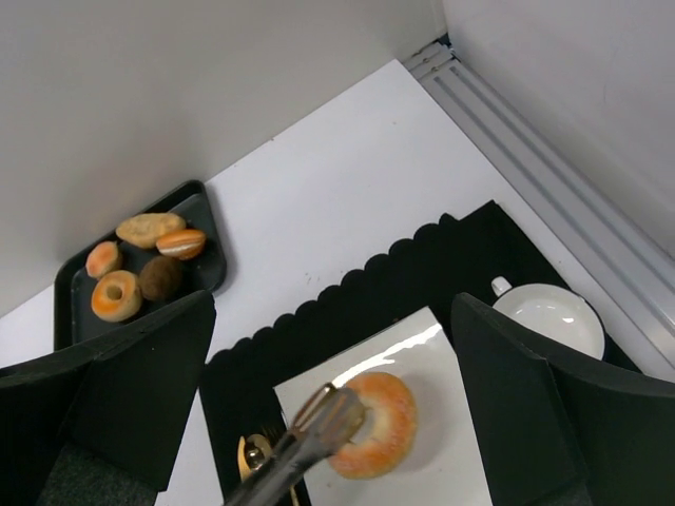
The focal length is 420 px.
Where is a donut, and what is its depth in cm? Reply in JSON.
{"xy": [385, 395], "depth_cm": 38.7}
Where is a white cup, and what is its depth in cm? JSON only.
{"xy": [550, 310], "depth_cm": 40.7}
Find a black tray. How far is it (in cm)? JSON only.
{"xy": [76, 324], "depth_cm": 71.5}
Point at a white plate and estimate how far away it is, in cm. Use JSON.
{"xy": [441, 471], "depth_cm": 40.4}
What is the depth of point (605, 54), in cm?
38.5
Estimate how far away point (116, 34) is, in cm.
51.4
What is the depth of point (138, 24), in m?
0.515
